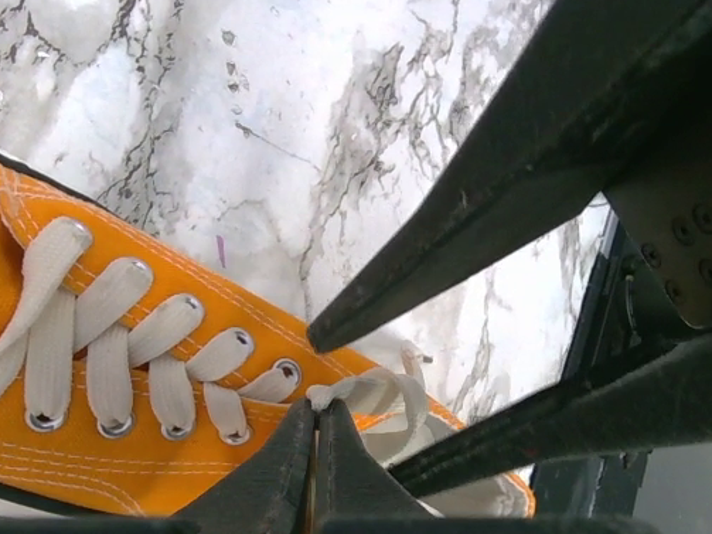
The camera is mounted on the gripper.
The sideways correction needed to align the end effector with the shoe near column 7, row 361 is 7.1 centimetres to the left.
The shoe near column 7, row 361 lies at roughly 13.9 centimetres from the camera.
